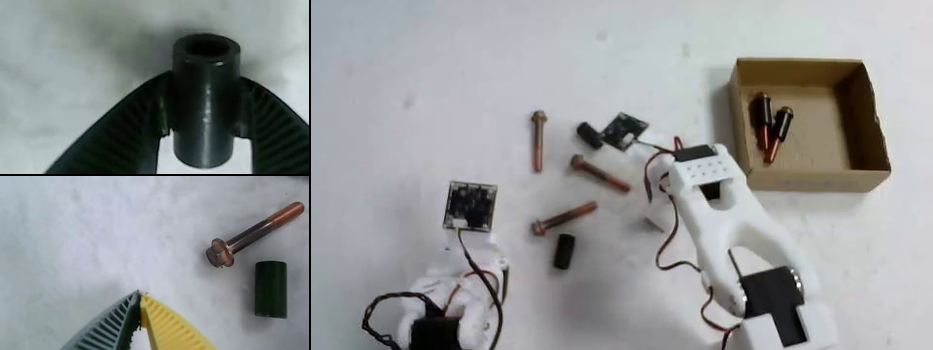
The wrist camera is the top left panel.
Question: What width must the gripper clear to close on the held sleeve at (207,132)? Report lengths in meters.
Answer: Approx. 0.023 meters

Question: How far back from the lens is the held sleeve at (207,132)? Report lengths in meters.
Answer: Approx. 0.113 meters

